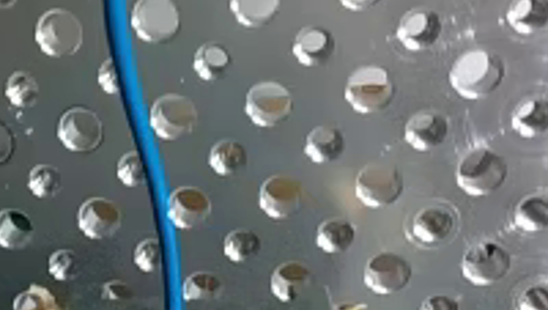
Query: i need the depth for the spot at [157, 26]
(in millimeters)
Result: 166 millimeters or so.
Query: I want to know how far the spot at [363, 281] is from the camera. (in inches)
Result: Roughly 7.1 inches.
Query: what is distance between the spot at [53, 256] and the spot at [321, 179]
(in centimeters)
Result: Looks like 6.2 centimeters.
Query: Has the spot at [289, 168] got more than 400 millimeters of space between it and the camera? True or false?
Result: false
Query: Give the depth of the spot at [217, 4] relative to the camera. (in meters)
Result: Depth: 0.165 meters.
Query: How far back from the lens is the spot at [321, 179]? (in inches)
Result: The depth is 6.9 inches.
